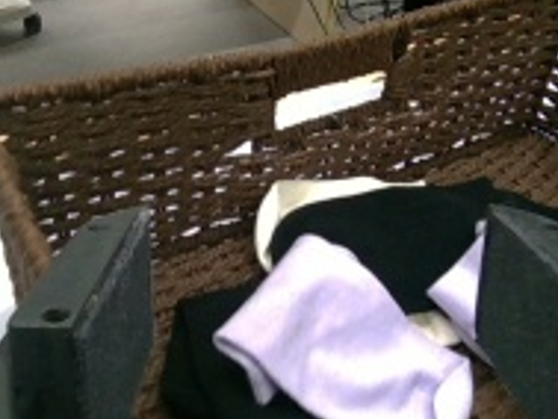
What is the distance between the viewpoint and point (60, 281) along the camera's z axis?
0.257 ft

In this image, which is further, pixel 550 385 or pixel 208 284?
pixel 208 284

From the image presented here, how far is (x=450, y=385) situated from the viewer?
0.29m

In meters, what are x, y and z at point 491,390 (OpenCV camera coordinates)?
(0.100, 0.086, 0.306)

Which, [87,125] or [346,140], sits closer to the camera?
[87,125]

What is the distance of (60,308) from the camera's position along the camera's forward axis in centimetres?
7.2

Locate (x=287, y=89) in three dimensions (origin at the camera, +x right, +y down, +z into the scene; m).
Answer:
(0.004, -0.063, 0.338)

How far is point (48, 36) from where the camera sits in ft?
6.06

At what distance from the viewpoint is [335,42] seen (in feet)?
1.11

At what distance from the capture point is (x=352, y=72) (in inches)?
14.13

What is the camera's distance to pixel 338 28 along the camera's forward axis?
6.072 ft

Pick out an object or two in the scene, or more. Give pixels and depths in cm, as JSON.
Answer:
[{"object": "lilac sock", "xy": [349, 352], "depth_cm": 29.1}]

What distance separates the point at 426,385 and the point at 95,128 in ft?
0.63

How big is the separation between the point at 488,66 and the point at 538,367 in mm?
367

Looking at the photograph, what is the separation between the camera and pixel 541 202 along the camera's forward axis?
1.368 ft

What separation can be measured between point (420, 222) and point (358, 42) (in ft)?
0.34

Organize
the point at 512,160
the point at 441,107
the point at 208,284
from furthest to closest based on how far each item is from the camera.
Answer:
the point at 512,160, the point at 441,107, the point at 208,284

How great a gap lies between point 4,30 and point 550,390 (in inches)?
79.97
